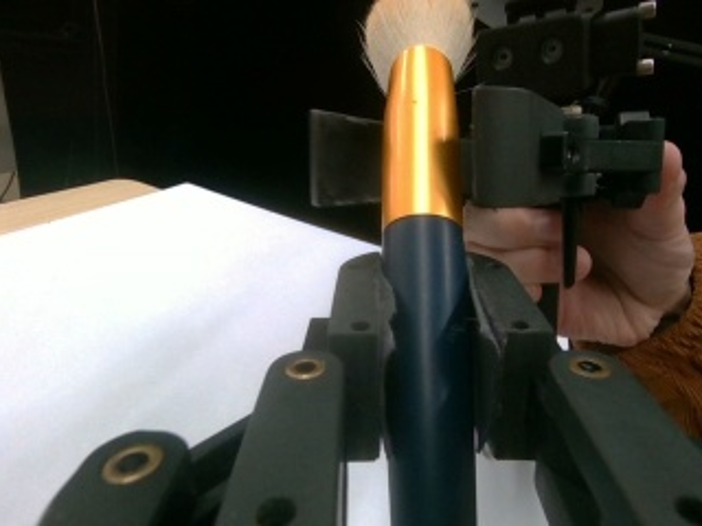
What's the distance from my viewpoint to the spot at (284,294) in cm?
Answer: 43
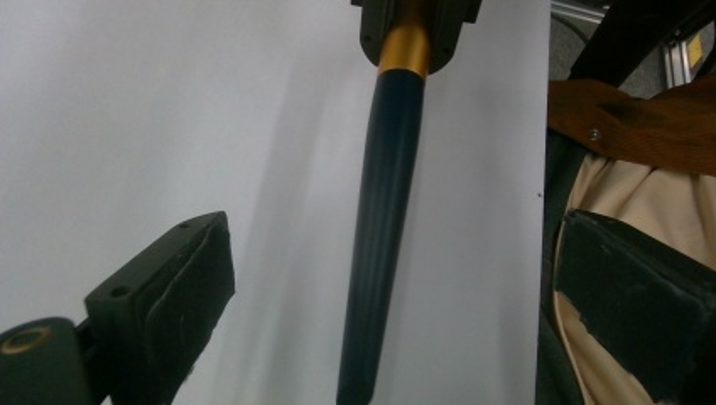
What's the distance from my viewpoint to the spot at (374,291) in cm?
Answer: 10
